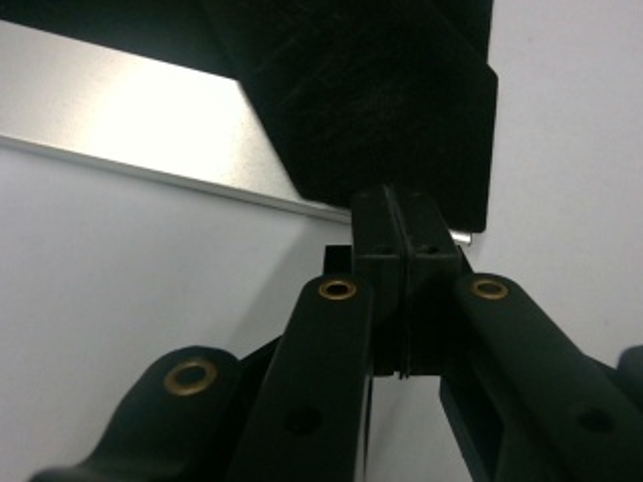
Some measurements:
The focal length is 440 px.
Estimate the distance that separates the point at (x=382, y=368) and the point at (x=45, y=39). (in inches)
Somewhere around 5 in.
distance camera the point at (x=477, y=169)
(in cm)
Looks like 11 cm.
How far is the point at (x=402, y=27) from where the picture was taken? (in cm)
12 cm or so.
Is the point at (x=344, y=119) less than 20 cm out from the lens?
Yep
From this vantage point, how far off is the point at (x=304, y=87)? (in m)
That's 0.11 m.
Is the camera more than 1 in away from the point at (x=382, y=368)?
Yep
